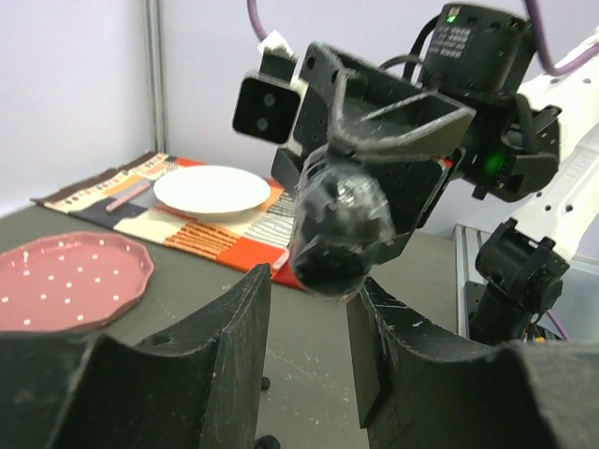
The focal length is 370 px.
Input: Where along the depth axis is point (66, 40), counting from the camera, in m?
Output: roughly 0.63 m
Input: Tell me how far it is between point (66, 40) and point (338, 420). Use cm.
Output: roughly 73 cm
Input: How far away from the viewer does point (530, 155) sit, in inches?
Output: roughly 10 in
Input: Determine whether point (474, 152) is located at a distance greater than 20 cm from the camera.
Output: yes
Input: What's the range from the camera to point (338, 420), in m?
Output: roughly 0.36 m
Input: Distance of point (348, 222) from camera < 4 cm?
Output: no
